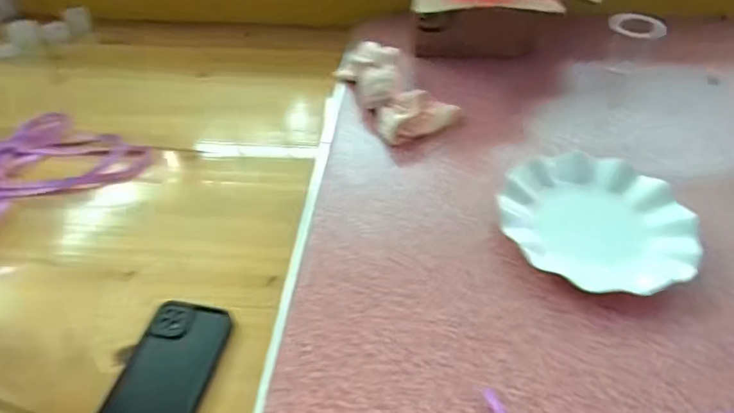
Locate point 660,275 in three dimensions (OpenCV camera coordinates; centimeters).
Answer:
(26.6, 6.3, 43.4)

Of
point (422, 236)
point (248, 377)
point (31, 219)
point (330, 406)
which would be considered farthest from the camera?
point (31, 219)

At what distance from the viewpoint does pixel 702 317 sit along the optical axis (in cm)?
42.3

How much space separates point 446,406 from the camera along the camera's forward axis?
1.247ft

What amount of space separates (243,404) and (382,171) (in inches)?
11.54

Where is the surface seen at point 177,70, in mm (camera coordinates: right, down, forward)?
(-353, -254, 892)

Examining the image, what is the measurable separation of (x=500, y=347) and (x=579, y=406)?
2.87 inches

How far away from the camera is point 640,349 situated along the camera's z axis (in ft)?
1.336

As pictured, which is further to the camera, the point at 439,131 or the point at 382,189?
the point at 439,131

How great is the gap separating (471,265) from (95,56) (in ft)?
2.493

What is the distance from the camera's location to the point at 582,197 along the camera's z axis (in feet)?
1.699

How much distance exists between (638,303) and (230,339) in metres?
0.373

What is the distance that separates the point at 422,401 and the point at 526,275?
159 millimetres

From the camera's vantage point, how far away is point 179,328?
0.449 meters

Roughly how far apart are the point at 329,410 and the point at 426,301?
13.3cm

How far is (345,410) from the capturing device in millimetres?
381

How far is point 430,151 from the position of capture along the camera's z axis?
2.014 ft

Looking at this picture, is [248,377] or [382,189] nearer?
[248,377]

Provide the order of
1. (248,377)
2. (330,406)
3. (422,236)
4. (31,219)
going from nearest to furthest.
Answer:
(330,406) → (248,377) → (422,236) → (31,219)

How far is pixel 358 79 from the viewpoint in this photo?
66.9 centimetres

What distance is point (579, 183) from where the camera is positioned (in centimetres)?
52.8

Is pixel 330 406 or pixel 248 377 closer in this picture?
pixel 330 406

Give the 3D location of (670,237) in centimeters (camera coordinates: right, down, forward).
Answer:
(29.2, 3.0, 46.1)
